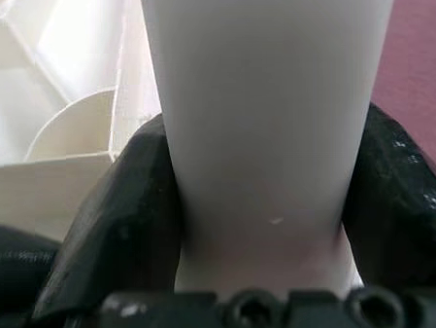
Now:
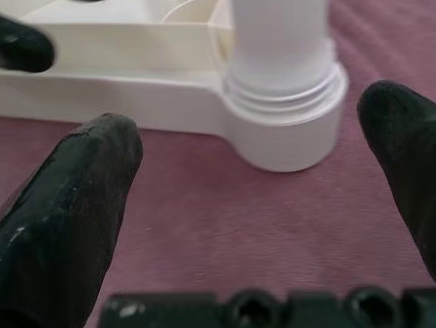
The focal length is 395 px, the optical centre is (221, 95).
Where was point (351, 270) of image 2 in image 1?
out of view
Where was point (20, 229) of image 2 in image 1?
on the gripper
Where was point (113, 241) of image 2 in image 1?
on the gripper
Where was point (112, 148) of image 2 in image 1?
on the gripper
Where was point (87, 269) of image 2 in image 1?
on the gripper
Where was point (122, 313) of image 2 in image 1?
on the gripper
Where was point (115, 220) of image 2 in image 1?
on the gripper
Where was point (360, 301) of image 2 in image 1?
on the gripper
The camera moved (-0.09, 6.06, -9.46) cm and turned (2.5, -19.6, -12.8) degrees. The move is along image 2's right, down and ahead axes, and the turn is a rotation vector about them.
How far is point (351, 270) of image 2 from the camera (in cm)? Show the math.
In image 1: out of view, so can't triangulate
Depth by eye ≈ 14.3 cm
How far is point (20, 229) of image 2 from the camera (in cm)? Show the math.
In image 1: it moves with the camera, so can't triangulate
Depth by eye ≈ 5.7 cm
